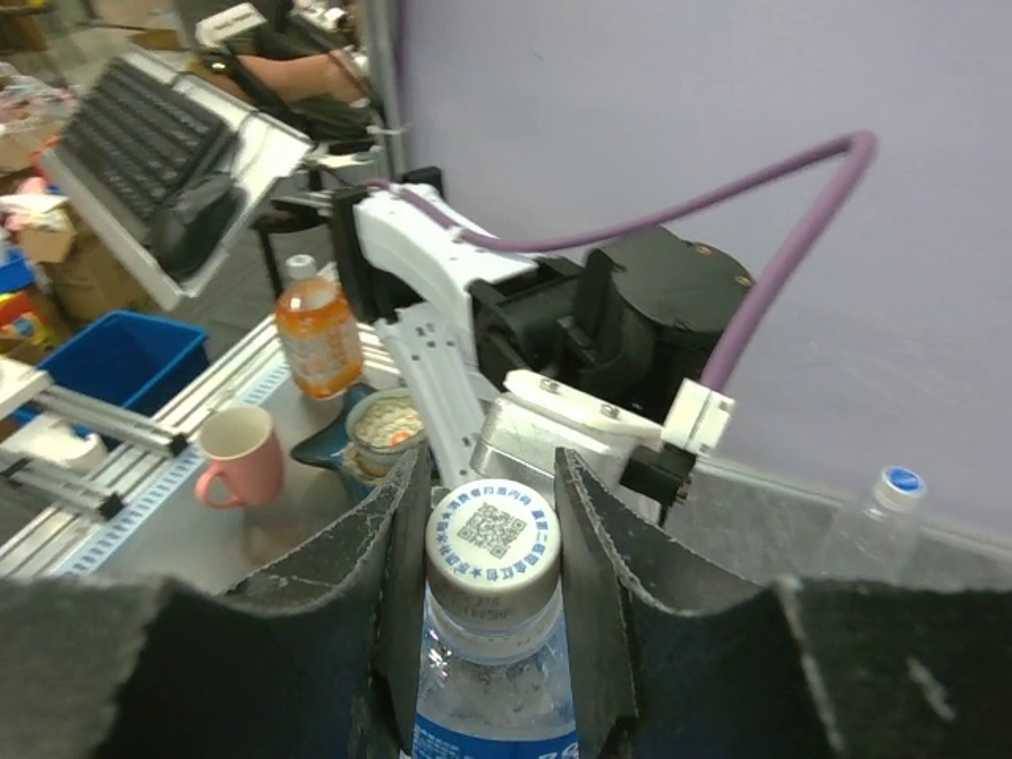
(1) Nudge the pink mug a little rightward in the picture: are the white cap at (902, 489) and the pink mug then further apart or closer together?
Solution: closer together
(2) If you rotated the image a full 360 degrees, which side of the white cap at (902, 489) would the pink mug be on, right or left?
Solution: left
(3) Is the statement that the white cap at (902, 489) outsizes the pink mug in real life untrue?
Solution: yes
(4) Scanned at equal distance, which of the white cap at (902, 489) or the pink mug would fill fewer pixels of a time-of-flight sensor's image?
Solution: the white cap
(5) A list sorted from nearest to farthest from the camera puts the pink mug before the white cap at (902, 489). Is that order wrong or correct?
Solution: wrong
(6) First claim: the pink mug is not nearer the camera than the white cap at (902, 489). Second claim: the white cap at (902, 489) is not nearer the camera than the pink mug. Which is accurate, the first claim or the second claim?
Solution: the first claim
